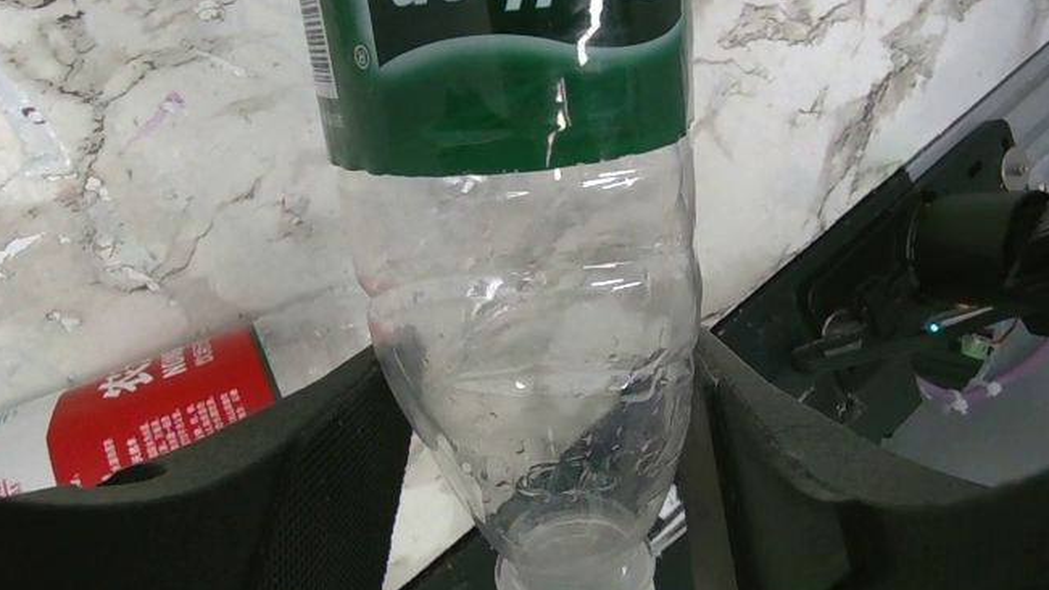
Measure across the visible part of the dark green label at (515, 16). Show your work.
Physical span ≈ 5.1 cm
Opposite edges: (305, 16), (687, 16)
Span in pixels = 687 - 305 = 382 px
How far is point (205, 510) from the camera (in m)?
0.06
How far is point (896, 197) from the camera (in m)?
0.40
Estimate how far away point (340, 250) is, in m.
0.25
